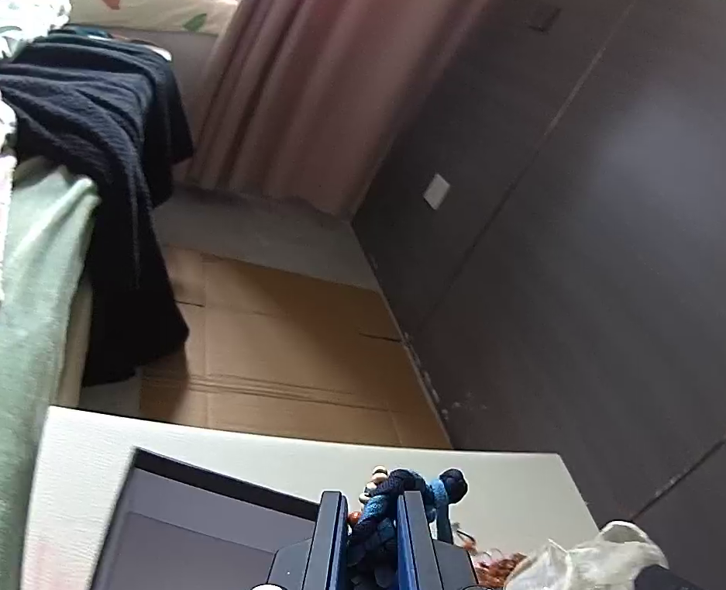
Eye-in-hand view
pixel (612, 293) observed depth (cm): 79
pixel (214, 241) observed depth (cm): 134
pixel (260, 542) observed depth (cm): 22
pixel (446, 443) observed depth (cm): 106
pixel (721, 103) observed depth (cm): 63
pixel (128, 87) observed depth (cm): 75
